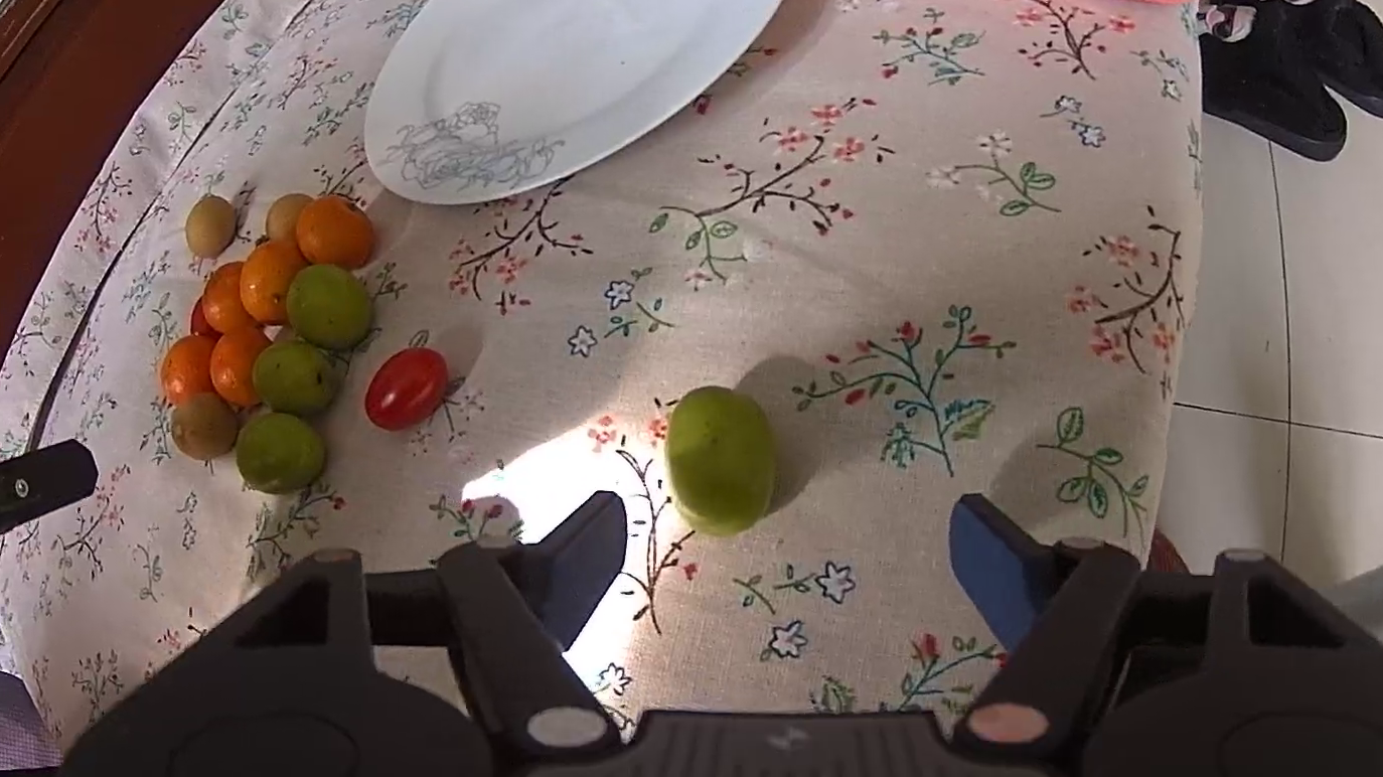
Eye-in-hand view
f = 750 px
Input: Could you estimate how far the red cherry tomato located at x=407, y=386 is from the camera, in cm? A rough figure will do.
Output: approximately 21 centimetres
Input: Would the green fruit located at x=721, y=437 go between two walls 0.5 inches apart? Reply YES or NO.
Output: NO
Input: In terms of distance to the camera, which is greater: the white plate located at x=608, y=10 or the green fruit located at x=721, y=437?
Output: the white plate
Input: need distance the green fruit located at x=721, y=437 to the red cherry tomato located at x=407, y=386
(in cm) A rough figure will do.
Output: approximately 11 centimetres
